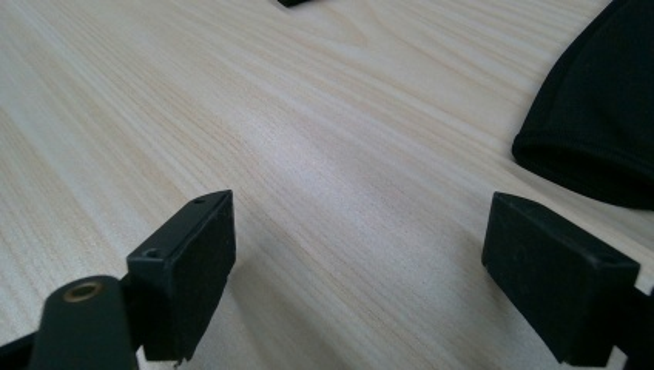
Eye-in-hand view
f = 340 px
[request] Depth reading at the black glove at (597, 116)?
A) 10.9 centimetres B) 17.4 centimetres C) 44.8 centimetres D) 28.0 centimetres
[reply] A)
[request] camera distance: the spot at pixel (167, 211) less than the spot at pixel (432, 62)?
A) Yes B) No
[reply] A)
[request] Looking at this photo, what's the depth of the spot at pixel (33, 208)?
A) 18.1 centimetres B) 11.9 centimetres C) 27.4 centimetres
[reply] B)
[request] I'd like the distance from the camera to the spot at pixel (179, 114).
A) 30.4 centimetres B) 6.3 centimetres C) 66.8 centimetres D) 13.8 centimetres
[reply] D)
[request] Find the distance between the spot at pixel (432, 62) and the black glove at (597, 116).
A) 6.5 centimetres B) 11.2 centimetres
[reply] A)
[request] quick q: the spot at pixel (446, 88) under 6.8 centimetres from the cam?
A) No B) Yes
[reply] A)
[request] Along the viewing direction, how far away is the spot at pixel (383, 151)?
A) 12.5 centimetres B) 27.0 centimetres C) 5.8 centimetres
[reply] A)
[request] In the actual world, the spot at pixel (383, 151) is how far from the spot at pixel (167, 211)?
A) 5.2 centimetres B) 12.3 centimetres C) 8.0 centimetres
[reply] C)
